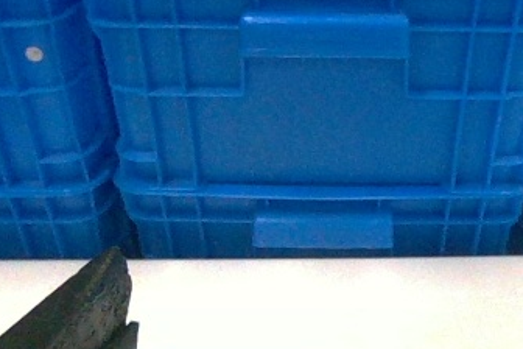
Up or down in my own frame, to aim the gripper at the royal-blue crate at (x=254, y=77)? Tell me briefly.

Move the gripper down.

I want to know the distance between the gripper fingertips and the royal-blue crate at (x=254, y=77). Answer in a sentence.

From the fingertips, the distance to the royal-blue crate at (x=254, y=77) comes to 317 millimetres.

